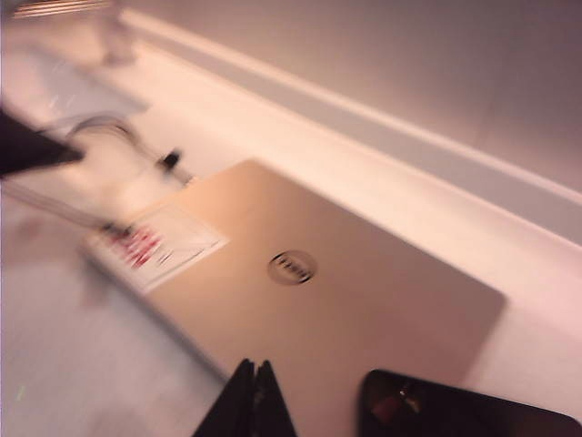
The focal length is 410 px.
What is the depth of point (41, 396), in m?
0.285
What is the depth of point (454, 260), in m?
0.433
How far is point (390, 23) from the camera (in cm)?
50.9
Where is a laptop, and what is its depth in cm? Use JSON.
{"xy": [249, 263], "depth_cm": 37.2}
